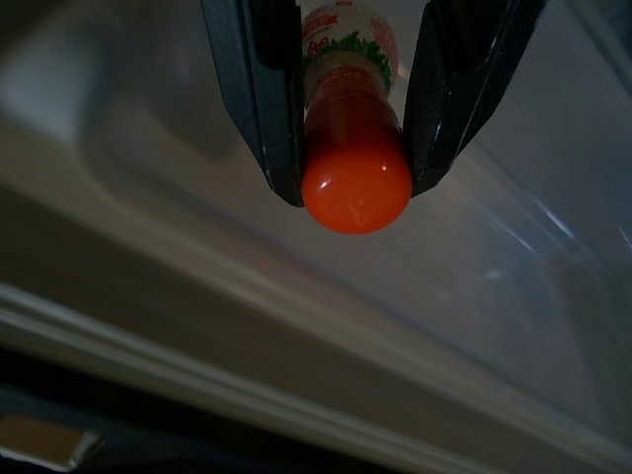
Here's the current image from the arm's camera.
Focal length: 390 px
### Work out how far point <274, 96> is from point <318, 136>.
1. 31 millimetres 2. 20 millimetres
2.

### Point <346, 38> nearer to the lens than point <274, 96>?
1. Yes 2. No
2.

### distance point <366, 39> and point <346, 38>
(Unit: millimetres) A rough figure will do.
6 millimetres

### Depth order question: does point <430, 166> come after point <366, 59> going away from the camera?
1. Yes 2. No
2.

